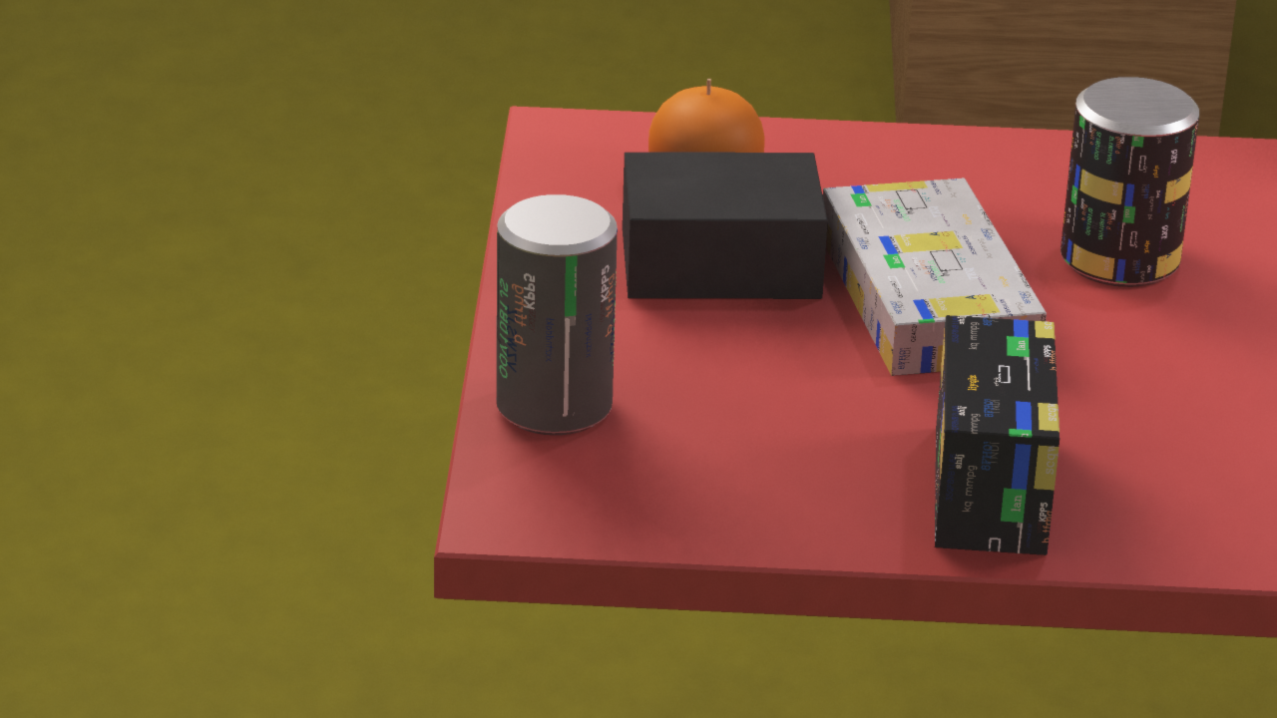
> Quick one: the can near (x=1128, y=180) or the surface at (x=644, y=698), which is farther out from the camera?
The surface at (x=644, y=698).
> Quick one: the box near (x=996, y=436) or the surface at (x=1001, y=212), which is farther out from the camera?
The surface at (x=1001, y=212).
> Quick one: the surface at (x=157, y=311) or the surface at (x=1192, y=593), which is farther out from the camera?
The surface at (x=157, y=311).
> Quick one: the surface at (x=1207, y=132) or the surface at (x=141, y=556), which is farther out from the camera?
The surface at (x=1207, y=132).
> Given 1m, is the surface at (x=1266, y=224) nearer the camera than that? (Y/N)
N.
